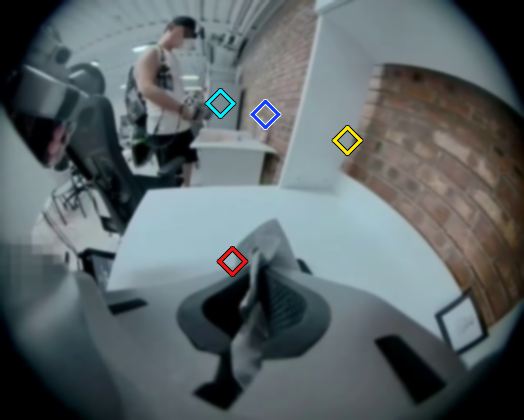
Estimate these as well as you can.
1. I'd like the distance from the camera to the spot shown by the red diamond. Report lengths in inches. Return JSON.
{"answer_in": 6.5}
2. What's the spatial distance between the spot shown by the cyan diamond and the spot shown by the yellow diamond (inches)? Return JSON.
{"answer_in": 87.5}
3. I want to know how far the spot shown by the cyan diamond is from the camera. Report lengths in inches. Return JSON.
{"answer_in": 66.1}
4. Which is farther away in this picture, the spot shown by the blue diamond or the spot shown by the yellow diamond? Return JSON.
{"answer": "spot shown by the blue diamond"}
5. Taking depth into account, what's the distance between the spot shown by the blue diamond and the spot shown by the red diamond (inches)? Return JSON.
{"answer_in": 52.6}
